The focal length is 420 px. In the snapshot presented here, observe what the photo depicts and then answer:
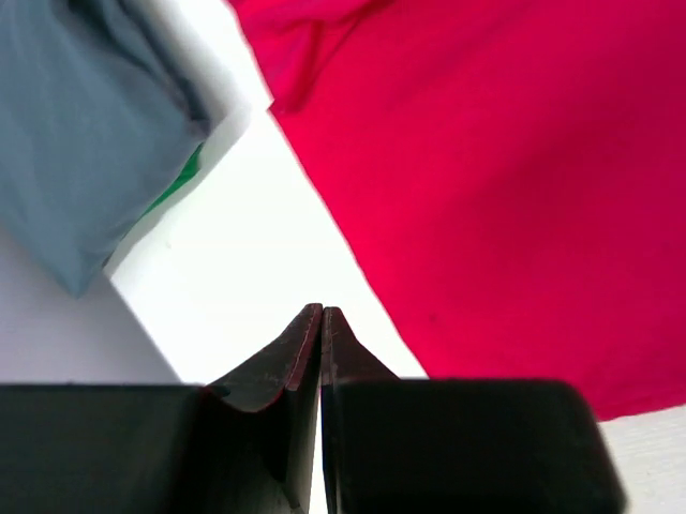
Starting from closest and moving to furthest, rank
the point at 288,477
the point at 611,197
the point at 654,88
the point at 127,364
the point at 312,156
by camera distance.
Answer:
the point at 288,477 < the point at 654,88 < the point at 611,197 < the point at 312,156 < the point at 127,364

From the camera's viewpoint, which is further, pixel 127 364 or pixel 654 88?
pixel 127 364

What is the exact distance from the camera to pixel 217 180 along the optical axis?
36.1 cm

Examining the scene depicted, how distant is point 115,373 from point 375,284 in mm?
328

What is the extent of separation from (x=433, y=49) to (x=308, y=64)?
0.290 ft

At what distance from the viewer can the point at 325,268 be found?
1.143 feet

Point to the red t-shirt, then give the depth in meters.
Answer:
(515, 182), 0.273 meters

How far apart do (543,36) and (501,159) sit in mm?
73

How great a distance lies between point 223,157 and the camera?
352 millimetres

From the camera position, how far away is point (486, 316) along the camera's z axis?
30.7 centimetres

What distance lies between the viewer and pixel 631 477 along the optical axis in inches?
12.17

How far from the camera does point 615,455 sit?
0.308m

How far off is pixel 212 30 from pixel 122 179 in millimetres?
134

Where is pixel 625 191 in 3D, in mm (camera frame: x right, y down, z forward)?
(175, -45, 253)

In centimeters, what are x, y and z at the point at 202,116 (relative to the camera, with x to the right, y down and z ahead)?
(-9.9, -10.7, 30.3)

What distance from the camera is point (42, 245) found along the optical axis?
1.303ft

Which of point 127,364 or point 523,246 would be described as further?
point 127,364

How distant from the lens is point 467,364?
0.324m
